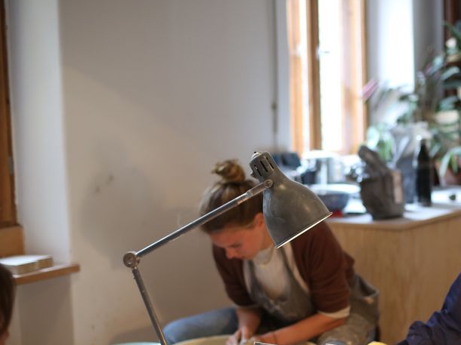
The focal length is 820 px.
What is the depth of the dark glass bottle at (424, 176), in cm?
392.6
